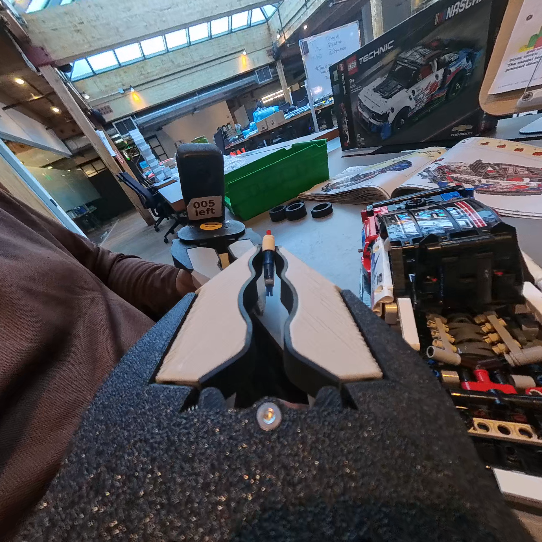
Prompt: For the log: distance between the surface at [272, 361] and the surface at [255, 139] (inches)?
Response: About 171.0 in

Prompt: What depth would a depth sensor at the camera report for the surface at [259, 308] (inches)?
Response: About 8.1 in

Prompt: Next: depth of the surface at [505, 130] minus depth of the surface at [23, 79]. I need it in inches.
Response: About -140.6 in

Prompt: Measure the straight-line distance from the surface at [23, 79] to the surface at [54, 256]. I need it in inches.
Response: About 259.9 in

